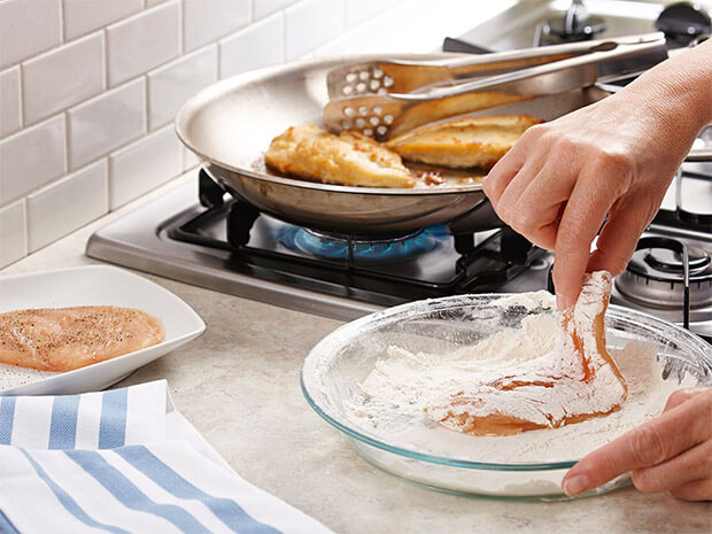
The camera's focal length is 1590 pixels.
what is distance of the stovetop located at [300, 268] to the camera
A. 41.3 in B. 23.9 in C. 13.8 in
A. 41.3 in
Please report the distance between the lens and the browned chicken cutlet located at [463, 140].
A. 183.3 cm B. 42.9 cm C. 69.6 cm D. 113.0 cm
D. 113.0 cm
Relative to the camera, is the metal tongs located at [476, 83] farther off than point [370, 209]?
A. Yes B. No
A. Yes
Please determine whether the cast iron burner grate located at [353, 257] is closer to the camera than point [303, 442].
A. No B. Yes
A. No
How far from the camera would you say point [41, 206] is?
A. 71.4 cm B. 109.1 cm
B. 109.1 cm
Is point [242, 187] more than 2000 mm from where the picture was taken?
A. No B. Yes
A. No
